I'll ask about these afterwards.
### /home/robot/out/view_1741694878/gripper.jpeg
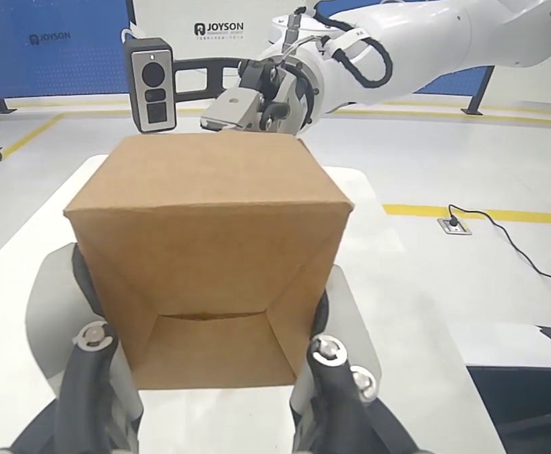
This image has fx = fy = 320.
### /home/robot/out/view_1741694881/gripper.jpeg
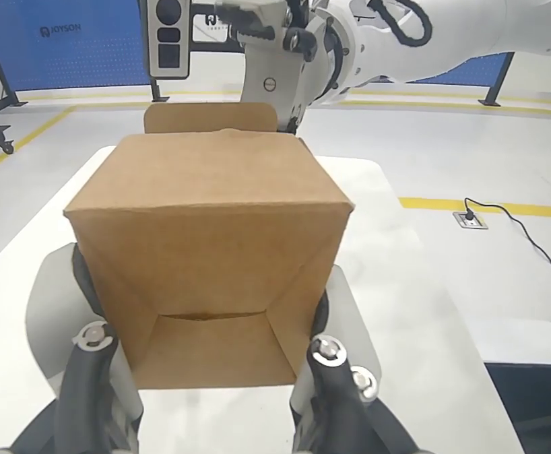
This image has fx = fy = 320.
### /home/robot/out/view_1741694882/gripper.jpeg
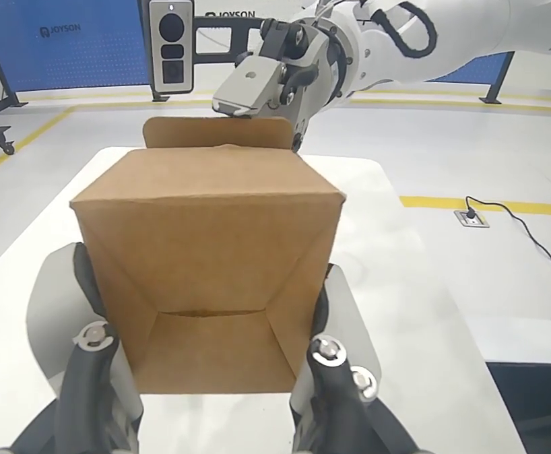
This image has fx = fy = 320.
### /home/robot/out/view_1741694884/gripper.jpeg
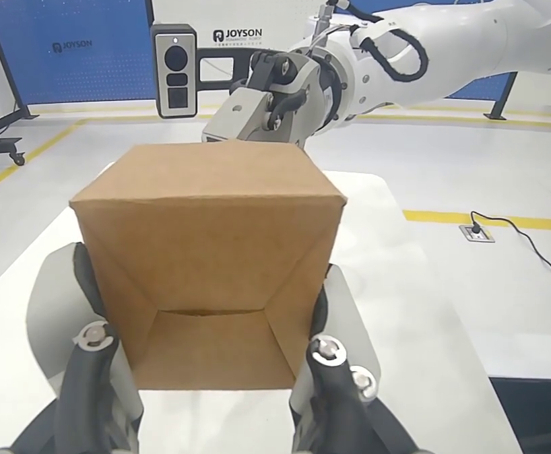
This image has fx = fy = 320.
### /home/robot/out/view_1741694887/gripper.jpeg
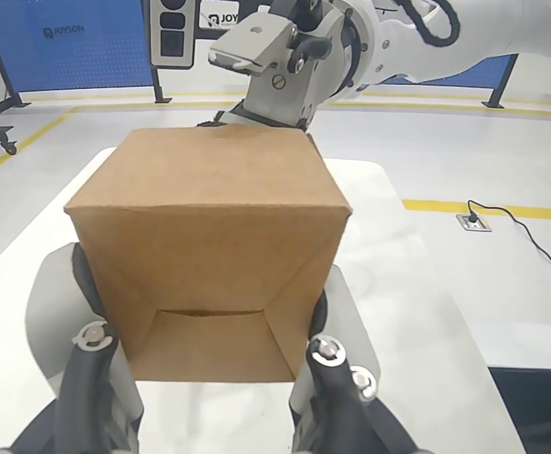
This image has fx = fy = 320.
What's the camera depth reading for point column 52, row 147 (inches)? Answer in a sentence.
That's 86.0 inches.
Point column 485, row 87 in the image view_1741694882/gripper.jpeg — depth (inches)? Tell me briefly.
Depth: 122.3 inches.
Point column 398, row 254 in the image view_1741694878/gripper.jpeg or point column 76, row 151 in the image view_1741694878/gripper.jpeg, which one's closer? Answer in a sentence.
The nearer one is point column 398, row 254 in the image view_1741694878/gripper.jpeg.
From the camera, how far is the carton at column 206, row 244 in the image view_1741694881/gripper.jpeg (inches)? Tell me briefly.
Estimated at 3.5 inches.
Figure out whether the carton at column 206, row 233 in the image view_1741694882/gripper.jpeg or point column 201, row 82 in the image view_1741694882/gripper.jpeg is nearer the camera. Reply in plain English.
Closer: the carton at column 206, row 233 in the image view_1741694882/gripper.jpeg
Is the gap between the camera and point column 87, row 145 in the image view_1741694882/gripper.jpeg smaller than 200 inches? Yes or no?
Yes.
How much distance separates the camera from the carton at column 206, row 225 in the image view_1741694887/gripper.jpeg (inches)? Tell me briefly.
3.6 inches, roughly.
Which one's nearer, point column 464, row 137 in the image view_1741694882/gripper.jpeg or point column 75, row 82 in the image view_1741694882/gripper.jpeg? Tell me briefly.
Going with point column 464, row 137 in the image view_1741694882/gripper.jpeg.
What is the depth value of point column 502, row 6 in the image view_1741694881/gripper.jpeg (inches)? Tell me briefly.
12.5 inches from the camera.
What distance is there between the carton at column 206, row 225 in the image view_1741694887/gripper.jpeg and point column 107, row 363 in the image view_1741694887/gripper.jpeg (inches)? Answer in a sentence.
My estimate is 1.8 inches.
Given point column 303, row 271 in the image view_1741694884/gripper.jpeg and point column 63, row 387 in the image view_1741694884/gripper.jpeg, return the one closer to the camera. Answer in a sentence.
I'd say point column 63, row 387 in the image view_1741694884/gripper.jpeg.
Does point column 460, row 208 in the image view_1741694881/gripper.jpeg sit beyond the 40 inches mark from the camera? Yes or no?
Yes.
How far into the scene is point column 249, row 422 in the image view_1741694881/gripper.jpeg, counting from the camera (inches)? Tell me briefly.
About 10.0 inches from the camera.
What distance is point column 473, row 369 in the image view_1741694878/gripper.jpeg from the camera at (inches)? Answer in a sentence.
Its depth is about 25.1 inches.
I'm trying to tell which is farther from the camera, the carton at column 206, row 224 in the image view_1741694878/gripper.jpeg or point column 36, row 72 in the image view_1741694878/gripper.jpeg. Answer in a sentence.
Point column 36, row 72 in the image view_1741694878/gripper.jpeg sits farther back.
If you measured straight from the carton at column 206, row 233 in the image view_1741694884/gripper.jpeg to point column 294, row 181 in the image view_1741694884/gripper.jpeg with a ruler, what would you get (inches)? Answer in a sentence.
I'd say 1.2 inches.
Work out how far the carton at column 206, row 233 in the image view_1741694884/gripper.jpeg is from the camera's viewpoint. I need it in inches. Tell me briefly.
3.7 inches.
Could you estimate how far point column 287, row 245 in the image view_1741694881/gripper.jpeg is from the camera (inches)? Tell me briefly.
Somewhere near 3.7 inches.
